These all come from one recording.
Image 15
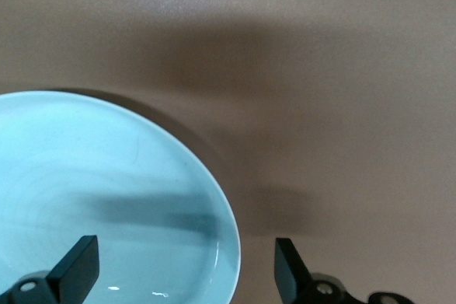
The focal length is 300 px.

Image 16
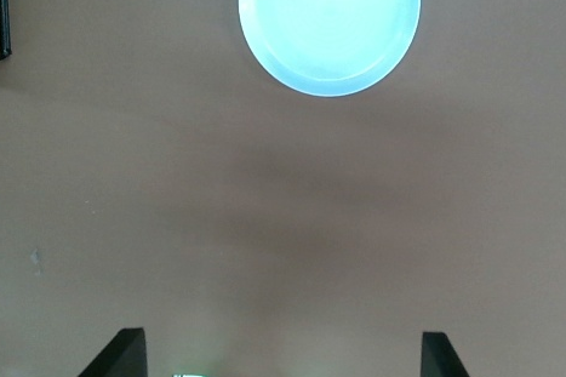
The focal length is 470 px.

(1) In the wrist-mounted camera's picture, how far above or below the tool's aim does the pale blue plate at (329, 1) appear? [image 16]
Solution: 8 in up.
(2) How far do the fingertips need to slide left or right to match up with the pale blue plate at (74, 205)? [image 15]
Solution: 3 in to the left.
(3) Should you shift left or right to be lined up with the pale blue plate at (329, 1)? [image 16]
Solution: Right.
